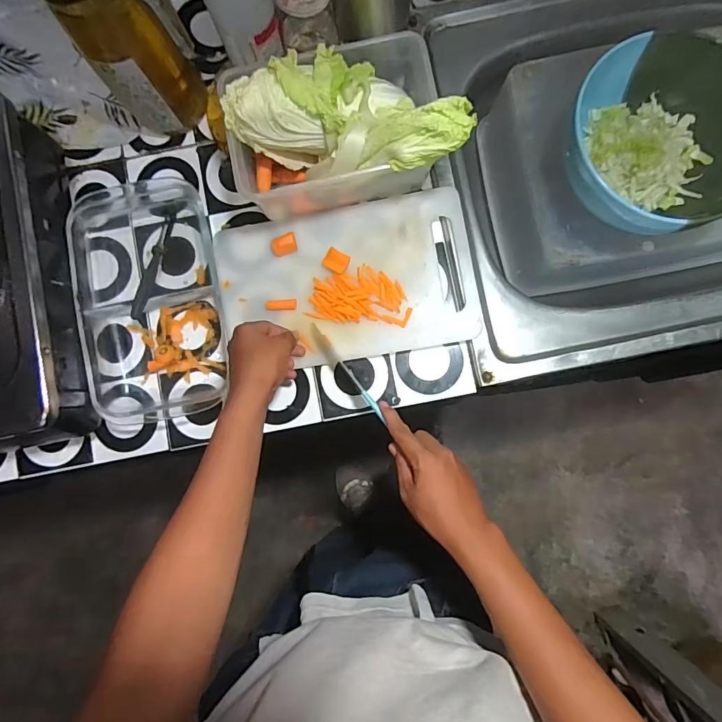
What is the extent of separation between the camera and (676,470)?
129.3cm

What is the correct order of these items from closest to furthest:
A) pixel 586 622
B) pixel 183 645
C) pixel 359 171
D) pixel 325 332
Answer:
pixel 183 645, pixel 359 171, pixel 325 332, pixel 586 622

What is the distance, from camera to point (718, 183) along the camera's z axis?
47.8cm

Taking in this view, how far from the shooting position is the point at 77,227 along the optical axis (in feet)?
1.789

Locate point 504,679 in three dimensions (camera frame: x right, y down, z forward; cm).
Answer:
(11.3, 25.1, 34.3)

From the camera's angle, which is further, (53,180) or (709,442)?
(709,442)

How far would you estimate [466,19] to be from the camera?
570 millimetres

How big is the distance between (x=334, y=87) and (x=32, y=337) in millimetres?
410

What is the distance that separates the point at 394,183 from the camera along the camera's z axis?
1.838ft

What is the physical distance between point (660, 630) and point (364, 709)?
1.336 metres

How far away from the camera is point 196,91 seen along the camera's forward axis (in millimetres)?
564

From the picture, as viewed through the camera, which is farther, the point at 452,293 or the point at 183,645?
the point at 452,293

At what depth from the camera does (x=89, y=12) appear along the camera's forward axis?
40.7 centimetres

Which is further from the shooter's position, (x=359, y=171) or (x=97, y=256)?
(x=97, y=256)

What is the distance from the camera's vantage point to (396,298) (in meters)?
0.543

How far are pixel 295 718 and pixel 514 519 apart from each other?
1.127 m

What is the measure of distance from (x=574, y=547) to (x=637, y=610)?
0.240m

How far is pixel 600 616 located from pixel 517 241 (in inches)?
45.18

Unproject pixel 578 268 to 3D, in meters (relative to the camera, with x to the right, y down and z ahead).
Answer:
(0.264, -0.112, 0.530)

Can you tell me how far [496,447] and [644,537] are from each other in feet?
1.611

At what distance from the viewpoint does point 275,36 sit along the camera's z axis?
507 mm

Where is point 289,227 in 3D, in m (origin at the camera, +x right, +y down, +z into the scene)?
(-0.093, -0.172, 0.565)

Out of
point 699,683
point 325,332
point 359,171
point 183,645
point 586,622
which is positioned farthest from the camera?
point 586,622
